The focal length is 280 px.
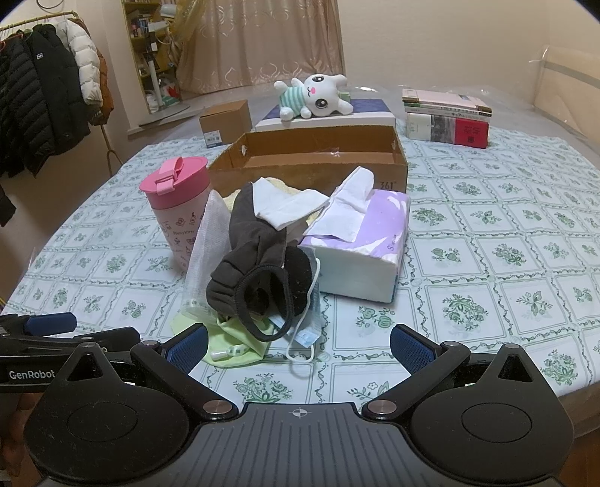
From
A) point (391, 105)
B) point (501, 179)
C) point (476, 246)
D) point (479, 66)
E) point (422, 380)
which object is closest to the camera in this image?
point (422, 380)

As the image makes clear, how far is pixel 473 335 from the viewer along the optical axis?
235 mm

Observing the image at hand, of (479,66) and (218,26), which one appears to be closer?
(479,66)

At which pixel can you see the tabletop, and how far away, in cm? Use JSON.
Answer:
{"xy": [487, 240], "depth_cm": 32.8}

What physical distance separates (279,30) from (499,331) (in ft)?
7.62

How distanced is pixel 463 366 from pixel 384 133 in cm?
56.5

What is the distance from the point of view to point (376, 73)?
1.22 meters

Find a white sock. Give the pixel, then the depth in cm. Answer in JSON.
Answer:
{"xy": [285, 206], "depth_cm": 27.6}

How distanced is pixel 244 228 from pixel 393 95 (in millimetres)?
1135

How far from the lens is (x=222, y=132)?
0.72m

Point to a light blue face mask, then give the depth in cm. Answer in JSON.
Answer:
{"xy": [307, 333], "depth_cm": 24.4}

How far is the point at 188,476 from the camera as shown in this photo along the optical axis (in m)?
0.04

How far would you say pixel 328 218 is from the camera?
29.2 cm

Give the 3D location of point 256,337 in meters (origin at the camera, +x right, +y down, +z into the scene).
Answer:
(-0.037, 0.068, 0.235)

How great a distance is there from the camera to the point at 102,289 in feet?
1.18

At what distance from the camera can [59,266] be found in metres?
0.42

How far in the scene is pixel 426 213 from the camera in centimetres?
38.7

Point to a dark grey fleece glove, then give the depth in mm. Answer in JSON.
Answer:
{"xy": [255, 255], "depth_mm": 243}

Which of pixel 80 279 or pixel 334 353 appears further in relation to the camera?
pixel 80 279

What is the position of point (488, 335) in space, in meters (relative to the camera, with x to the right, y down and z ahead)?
(0.190, 0.077, 0.229)

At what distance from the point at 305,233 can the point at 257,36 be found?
2208mm

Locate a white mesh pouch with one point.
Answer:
(206, 247)

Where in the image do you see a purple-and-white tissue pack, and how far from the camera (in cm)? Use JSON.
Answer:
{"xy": [367, 247], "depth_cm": 25.0}
